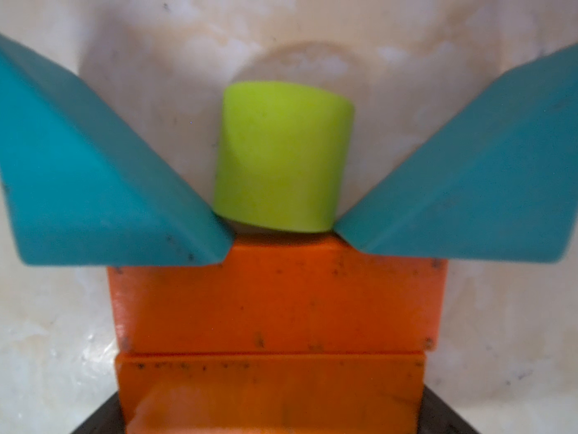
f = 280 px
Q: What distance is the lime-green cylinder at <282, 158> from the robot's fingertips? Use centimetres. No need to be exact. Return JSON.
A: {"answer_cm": 8}
